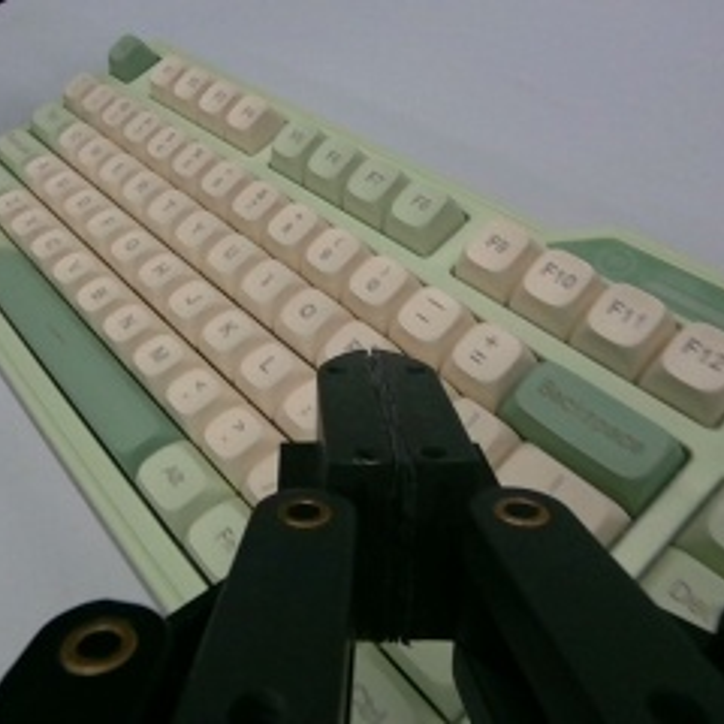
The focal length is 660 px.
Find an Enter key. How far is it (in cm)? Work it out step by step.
Position in the image: (604, 441)
Edge pixels: (569, 466), (615, 402)
Size in the image = √((615 - 569)² + (466 - 402)²) = 79 px
Actual size ≈ 1.7 cm
Distance = focal length · actual size / size in the image = 660 · 1.7 / 79 = 14.2 cm
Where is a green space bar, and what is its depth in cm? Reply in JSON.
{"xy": [134, 429], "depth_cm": 17.6}
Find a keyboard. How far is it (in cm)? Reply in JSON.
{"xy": [182, 242], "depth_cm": 21.4}
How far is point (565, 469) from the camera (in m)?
0.139
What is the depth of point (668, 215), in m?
0.216
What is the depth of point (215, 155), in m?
0.232
